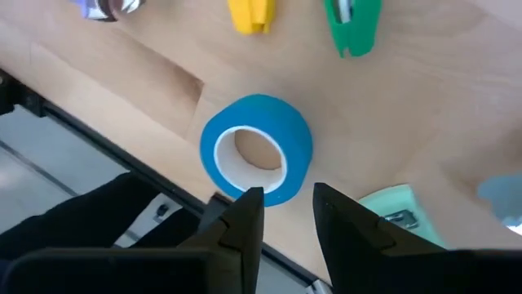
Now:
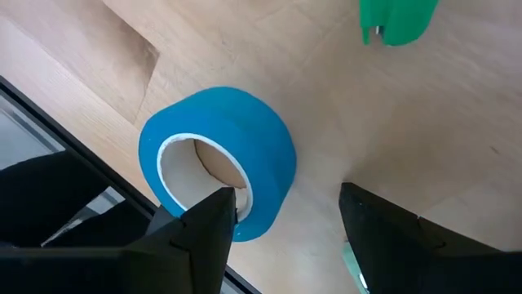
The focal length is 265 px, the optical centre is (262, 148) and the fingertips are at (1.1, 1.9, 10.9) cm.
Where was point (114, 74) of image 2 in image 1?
[170, 104]
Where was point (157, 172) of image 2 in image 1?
[214, 162]
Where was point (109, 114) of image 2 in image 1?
[167, 133]
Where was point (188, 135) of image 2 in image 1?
[237, 128]
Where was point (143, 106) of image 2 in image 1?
[191, 123]
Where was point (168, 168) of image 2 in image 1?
[222, 158]
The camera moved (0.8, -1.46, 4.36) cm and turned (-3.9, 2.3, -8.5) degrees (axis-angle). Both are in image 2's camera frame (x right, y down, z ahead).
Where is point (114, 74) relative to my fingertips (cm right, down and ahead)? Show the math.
In image 1: (170, 104)
Lens distortion: small
With the camera's turn undone = (170, 104) rotated by (3.9, -2.3, 8.5) degrees = (166, 70)
Parallax in x = 166 - 114 = 52 px
Pixels from centre = 166 - 262 = -96 px
Depth = (focal length · move right - pixels from centre · move ahead) / parallax = (265 · 0.8 - (-96) · 4.36) / 52 = (212 - (-418.56)) / 52 = 630.56 / 52 = 12.1 cm
Right of the camera = (x - centre x) · depth / focal length = (114 - 262) · 12.1 / 265 = -6.8 cm
Down from the camera = (y - centre y) · depth / focal length = (74 - 148) · 12.1 / 265 = -3.4 cm
Offset = (right, down, depth) - fingertips = (-6.8, -3.4, 12.1) - (1.1, 1.9, 10.9) = (-7.9, -5.3, 1.2) cm
Between the fingers? no
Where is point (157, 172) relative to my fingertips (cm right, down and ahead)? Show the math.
In image 1: (214, 162)
Lens distortion: small
With the camera's turn undone = (214, 162) rotated by (3.9, -2.3, 8.5) degrees = (203, 136)
Parallax in x = 203 - 157 = 46 px
Pixels from centre = 203 - 262 = -59 px
Depth = (focal length · move right - pixels from centre · move ahead) / parallax = (265 · 0.8 - (-59) · 4.36) / 46 = (212 - (-257.24)) / 46 = 469.24 / 46 = 10.2 cm
Right of the camera = (x - centre x) · depth / focal length = (157 - 262) · 10.2 / 265 = -4.0 cm
Down from the camera = (y - centre y) · depth / focal length = (172 - 148) · 10.2 / 265 = 0.9 cm
Offset = (right, down, depth) - fingertips = (-4.0, 0.9, 10.2) - (1.1, 1.9, 10.9) = (-5.1, -1.0, -0.7) cm
Between the fingers? no
